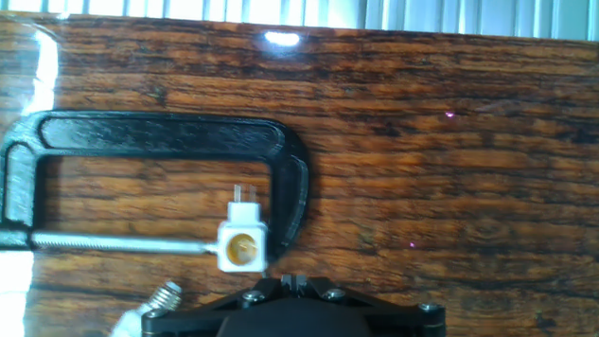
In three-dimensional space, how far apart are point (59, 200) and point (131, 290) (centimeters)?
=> Approx. 11.3 centimeters.
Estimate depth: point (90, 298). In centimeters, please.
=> Approx. 42.2 centimeters.
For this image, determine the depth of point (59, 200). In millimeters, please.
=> Approx. 423 millimeters.
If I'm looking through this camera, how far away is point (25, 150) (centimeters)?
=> Approx. 41.0 centimeters.
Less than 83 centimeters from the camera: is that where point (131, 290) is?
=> Yes.
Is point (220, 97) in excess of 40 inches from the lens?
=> No.
